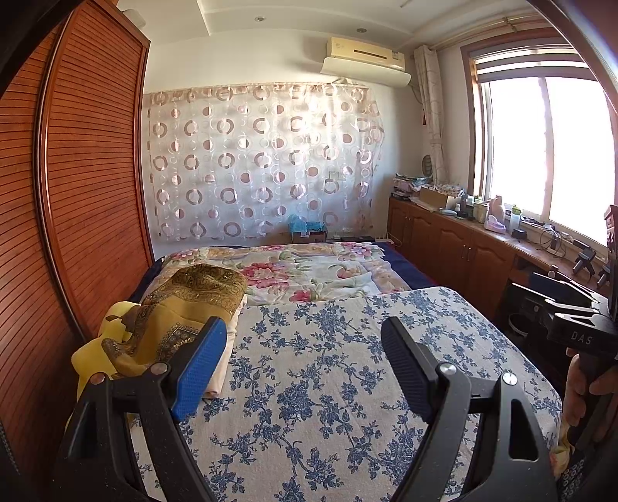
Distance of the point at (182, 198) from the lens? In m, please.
1.852 metres or so.

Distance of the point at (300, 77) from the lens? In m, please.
1.617 metres or so.

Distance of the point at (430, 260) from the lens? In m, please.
1.696 metres or so.

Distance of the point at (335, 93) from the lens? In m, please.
1.715 metres or so.

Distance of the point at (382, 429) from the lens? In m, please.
0.228 metres or so.

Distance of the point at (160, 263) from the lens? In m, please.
1.194 metres or so.

